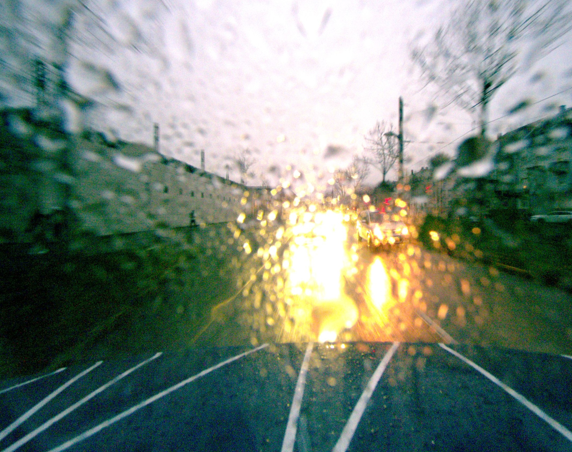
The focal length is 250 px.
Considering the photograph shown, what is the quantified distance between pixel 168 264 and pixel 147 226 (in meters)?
14.0

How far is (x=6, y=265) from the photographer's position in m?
8.88

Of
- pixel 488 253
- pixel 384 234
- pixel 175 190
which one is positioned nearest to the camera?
pixel 488 253

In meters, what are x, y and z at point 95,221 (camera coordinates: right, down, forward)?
(-10.68, -0.28, 15.64)

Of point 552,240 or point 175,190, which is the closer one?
point 552,240

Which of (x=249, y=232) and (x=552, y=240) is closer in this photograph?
(x=552, y=240)

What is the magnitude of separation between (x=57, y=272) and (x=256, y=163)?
53.6 feet

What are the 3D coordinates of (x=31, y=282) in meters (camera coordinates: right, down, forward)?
(-5.53, 1.21, 6.27)

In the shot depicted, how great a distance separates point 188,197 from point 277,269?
21.1 meters

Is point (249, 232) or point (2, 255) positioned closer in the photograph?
point (2, 255)

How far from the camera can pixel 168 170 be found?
74.6 feet

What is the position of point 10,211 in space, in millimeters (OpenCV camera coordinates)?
(-12398, -719, 12935)

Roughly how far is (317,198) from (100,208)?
12.7 m

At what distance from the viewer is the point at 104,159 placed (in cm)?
1612

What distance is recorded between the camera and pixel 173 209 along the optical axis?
23.5m

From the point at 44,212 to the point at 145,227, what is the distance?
7.09 meters

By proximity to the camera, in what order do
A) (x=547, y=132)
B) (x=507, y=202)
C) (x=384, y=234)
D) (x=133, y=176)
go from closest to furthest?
(x=384, y=234)
(x=133, y=176)
(x=547, y=132)
(x=507, y=202)

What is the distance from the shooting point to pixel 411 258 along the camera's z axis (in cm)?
823

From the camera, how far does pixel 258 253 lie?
10862 mm

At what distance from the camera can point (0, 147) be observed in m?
12.8

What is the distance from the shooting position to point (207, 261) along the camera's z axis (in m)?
9.01

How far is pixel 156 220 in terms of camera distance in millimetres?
21294

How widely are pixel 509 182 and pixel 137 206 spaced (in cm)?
5913
